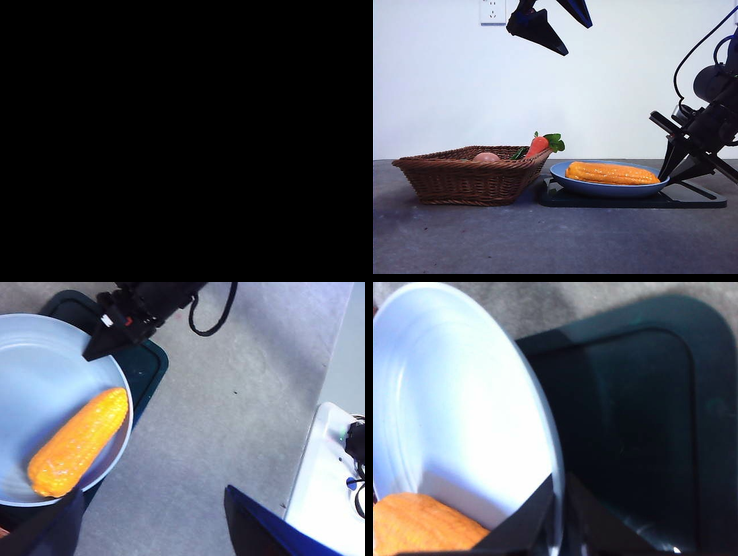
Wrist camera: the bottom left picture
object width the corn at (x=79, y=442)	4 cm.
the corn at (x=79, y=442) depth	30 cm.
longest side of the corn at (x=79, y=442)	13 cm.
